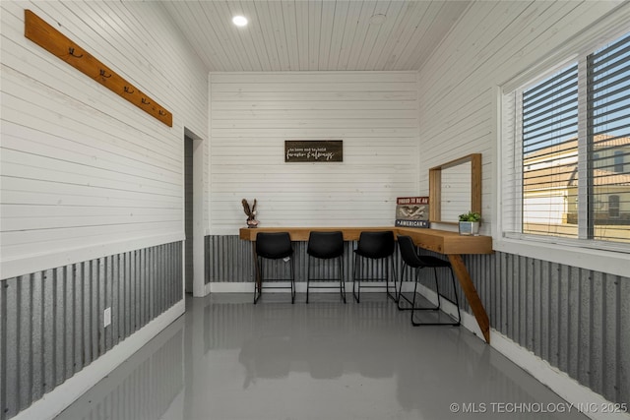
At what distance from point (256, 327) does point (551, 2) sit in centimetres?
365

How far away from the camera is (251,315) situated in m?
3.53

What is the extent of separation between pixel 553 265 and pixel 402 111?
316 cm

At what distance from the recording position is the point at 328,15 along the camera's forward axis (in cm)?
322

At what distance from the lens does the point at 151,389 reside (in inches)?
80.5

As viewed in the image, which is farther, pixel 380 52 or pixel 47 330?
pixel 380 52

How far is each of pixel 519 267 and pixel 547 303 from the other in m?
0.35

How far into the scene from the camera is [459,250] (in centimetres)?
275

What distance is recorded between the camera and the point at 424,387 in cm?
208

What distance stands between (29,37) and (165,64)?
5.49 feet

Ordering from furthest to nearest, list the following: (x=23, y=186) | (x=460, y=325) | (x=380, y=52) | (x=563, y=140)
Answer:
(x=380, y=52), (x=460, y=325), (x=563, y=140), (x=23, y=186)

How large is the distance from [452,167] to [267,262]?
2.84 m

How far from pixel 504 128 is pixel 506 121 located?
61mm

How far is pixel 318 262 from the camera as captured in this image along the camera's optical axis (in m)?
4.49

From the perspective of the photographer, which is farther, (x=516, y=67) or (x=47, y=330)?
(x=516, y=67)

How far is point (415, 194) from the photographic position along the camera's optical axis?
456 centimetres

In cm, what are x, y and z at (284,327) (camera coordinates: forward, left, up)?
(316, 32, -123)

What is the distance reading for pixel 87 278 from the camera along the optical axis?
6.62 ft

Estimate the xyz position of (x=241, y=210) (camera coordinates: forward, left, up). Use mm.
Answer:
(4520, 1105, -15)

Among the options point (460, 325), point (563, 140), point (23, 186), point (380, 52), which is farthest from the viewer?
point (380, 52)

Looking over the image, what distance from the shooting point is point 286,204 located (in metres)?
4.52

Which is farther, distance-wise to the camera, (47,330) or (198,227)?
(198,227)

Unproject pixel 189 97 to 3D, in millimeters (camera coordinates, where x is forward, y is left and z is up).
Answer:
(3809, 1594, 1425)
